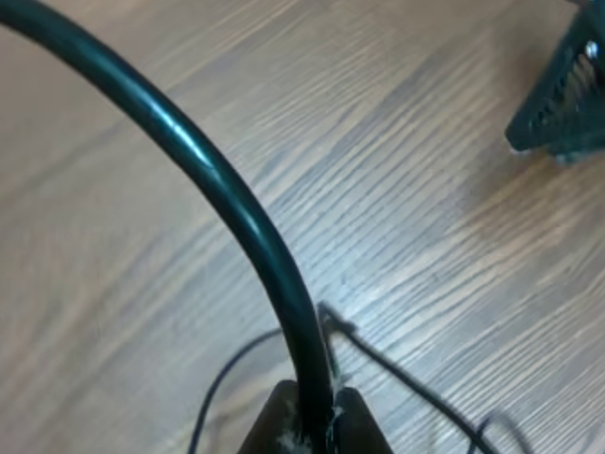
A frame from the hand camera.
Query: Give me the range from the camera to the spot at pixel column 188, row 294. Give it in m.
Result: Looking through the camera, the spot at pixel column 188, row 294 is about 0.410 m away.
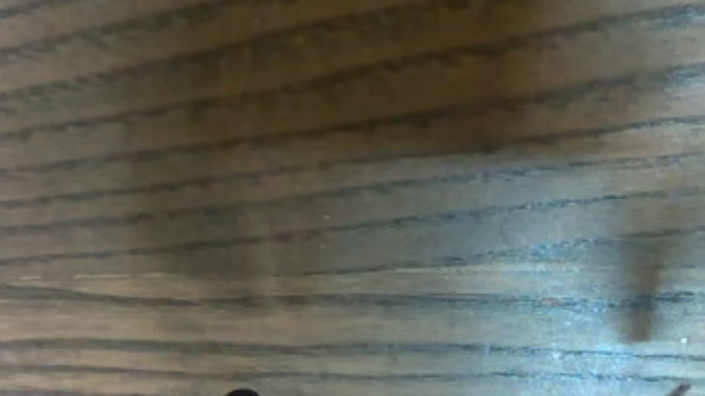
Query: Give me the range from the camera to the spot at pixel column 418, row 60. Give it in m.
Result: Looking through the camera, the spot at pixel column 418, row 60 is about 0.088 m away.
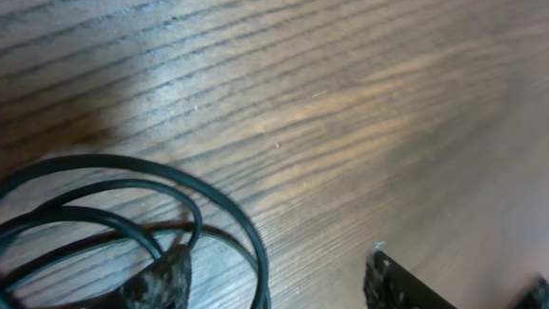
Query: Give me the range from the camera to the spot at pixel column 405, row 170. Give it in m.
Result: Looking through the camera, the spot at pixel column 405, row 170 is about 0.220 m away.
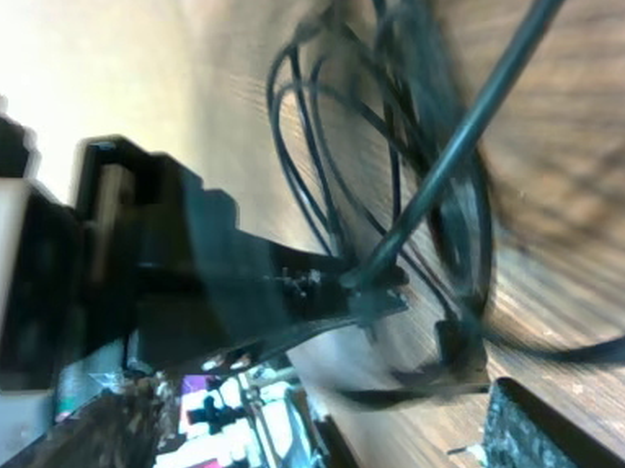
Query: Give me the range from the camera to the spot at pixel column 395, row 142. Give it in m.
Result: Looking through the camera, the spot at pixel column 395, row 142 is about 0.201 m away.
